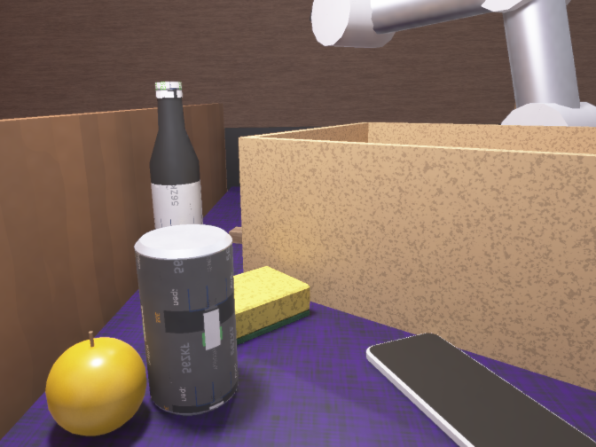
1. What is the distance between the bottle @ (174, 164) and the can @ (188, 317), measured point to point? Tell me briefly.
That's roughly 270 mm.
2. What's the distance from my viewpoint to the bottle @ (174, 164)? Tell me briefly.
508 mm, roughly.
3. The can @ (188, 317) or the point at (558, 59), which one's closer? Tell me briefly.
Closer: the can @ (188, 317)
4. For this image, determine the depth of the point at (410, 325). Tell me briefly.
Approximately 420 mm.
